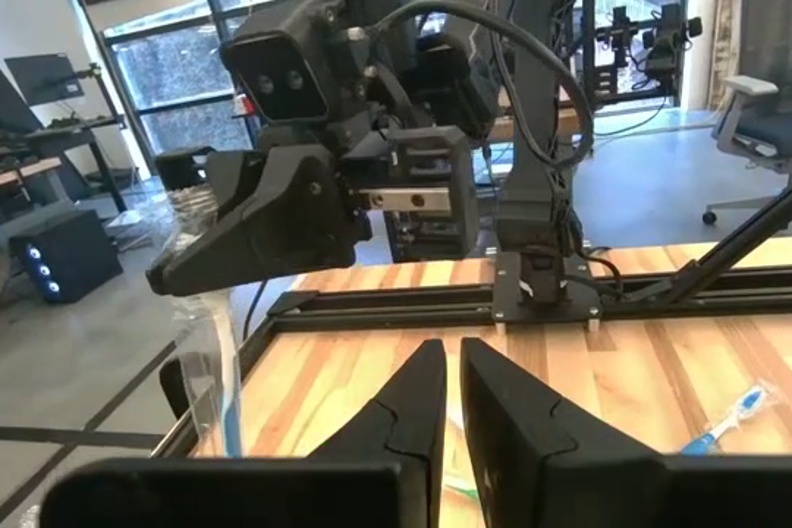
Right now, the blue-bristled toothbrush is 0.413 meters from the gripper tips.
